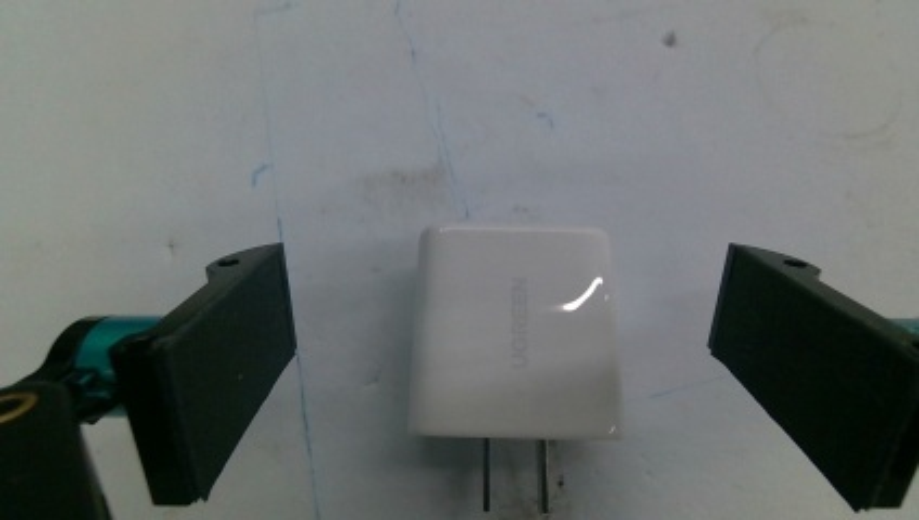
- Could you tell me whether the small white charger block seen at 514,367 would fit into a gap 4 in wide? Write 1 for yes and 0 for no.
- 1
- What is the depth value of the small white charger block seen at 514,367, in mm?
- 103 mm
